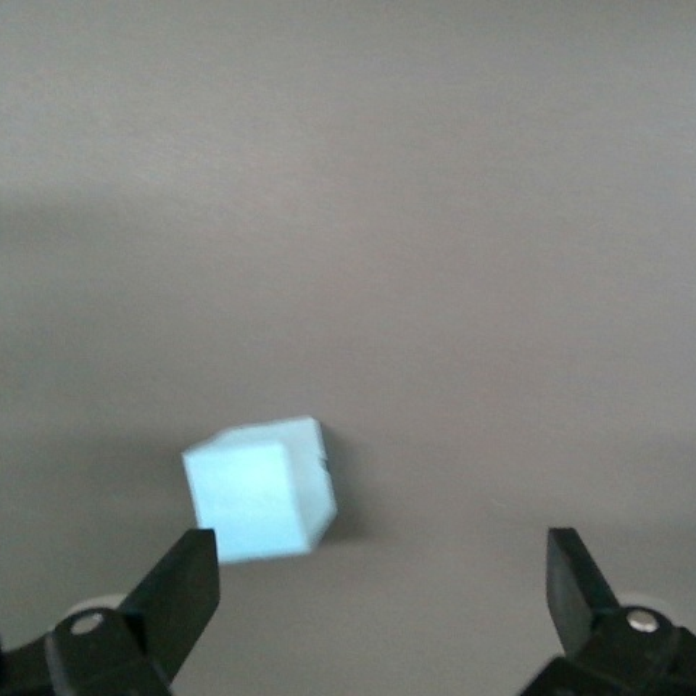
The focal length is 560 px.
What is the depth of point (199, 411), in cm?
36.3
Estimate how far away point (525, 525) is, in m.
0.350
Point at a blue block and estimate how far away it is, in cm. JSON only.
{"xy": [257, 477], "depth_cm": 29.5}
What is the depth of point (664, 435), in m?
0.337
